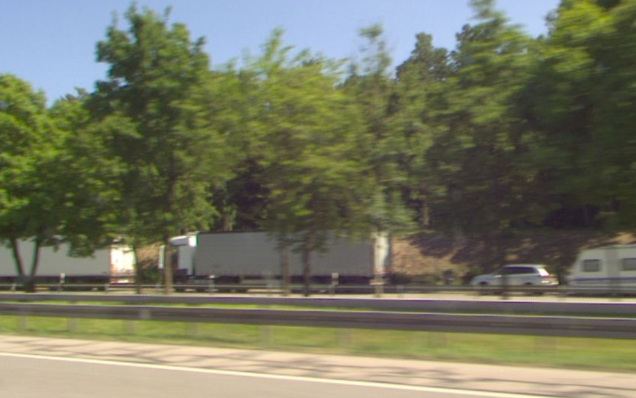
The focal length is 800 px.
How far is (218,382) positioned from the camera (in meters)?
10.7

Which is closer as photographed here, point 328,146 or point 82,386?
point 82,386

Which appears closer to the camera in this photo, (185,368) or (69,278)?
(185,368)

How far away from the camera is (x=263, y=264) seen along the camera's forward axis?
51521 millimetres

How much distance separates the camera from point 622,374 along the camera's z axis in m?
10.8

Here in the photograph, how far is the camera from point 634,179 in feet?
78.5

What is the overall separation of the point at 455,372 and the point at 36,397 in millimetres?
5584

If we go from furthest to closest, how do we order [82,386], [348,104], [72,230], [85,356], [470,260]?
[470,260] → [72,230] → [348,104] → [85,356] → [82,386]

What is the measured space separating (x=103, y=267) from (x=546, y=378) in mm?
51706

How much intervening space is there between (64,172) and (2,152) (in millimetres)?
6358

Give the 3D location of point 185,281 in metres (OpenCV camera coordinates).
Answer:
(-8.85, 5.40, 55.07)

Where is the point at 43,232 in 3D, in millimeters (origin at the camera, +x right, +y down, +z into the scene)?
(-13820, 1696, 41998)

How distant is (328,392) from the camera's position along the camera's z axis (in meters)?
9.51

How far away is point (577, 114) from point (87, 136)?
63.4 ft

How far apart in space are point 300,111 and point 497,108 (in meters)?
9.29

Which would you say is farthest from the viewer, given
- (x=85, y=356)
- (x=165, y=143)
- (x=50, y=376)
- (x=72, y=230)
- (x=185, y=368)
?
(x=72, y=230)

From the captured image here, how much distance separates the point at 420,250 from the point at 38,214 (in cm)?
3241

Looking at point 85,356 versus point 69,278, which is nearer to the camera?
point 85,356

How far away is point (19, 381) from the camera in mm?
10964

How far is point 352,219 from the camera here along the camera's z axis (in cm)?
3759

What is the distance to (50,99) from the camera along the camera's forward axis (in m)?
40.0

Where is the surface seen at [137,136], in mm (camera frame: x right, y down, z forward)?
(-7080, -2342, 32855)

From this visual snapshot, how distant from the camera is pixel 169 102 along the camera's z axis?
33.4 meters
